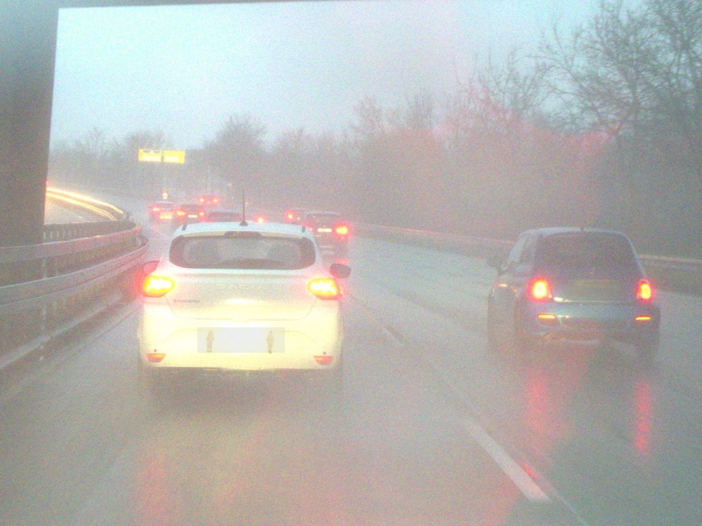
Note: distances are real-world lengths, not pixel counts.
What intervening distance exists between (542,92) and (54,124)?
37.2 feet

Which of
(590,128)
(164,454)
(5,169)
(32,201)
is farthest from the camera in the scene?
(32,201)

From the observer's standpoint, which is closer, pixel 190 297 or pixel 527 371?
pixel 190 297

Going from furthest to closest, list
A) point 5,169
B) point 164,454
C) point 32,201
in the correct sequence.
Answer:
point 32,201, point 5,169, point 164,454

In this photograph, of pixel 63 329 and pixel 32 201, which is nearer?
pixel 63 329

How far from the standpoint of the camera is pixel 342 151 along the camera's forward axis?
13685mm

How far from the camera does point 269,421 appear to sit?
44.6 feet

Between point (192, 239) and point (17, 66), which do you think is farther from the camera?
point (17, 66)

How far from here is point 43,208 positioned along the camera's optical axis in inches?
1114

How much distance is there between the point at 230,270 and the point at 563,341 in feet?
21.1

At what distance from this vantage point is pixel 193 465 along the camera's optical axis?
13.5m

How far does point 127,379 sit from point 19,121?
10.5 m

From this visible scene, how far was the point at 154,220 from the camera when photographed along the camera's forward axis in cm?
1366

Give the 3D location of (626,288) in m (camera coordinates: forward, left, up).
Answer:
(19.18, -2.95, -0.27)

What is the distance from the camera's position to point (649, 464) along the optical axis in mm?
19106

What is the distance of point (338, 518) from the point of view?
13.6m

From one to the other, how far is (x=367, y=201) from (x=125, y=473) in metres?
2.77

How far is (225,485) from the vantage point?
44.8 ft

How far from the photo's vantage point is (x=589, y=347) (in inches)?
756

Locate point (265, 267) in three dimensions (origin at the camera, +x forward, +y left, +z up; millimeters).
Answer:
(13665, 655, -31)

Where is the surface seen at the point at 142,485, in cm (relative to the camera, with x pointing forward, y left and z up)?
(1359, 159, -168)

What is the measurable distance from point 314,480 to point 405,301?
153cm

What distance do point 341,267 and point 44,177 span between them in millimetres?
15220
